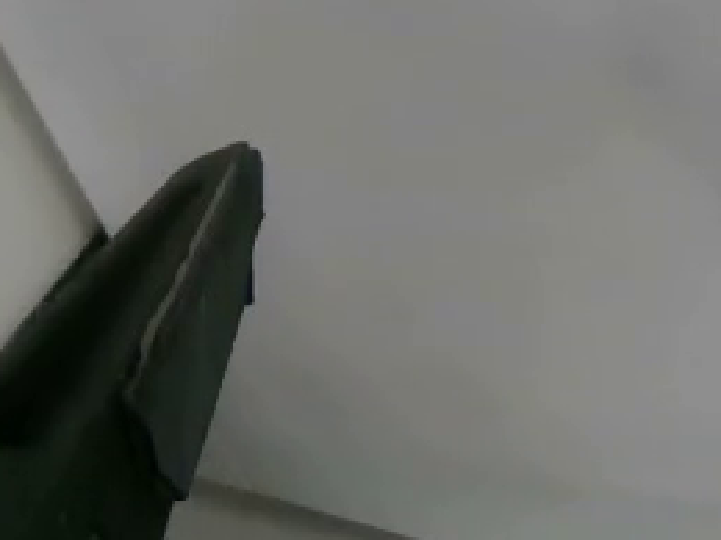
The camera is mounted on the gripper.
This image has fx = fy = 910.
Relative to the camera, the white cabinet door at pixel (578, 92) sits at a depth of 11.0 inches.
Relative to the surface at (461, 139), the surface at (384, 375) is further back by 6.8 inches.
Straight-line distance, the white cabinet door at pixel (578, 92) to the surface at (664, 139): 1.2 inches.
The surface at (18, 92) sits 17.8 inches from the camera.
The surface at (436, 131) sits 12.7 inches from the camera.
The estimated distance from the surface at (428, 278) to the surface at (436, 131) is 3.7 inches.
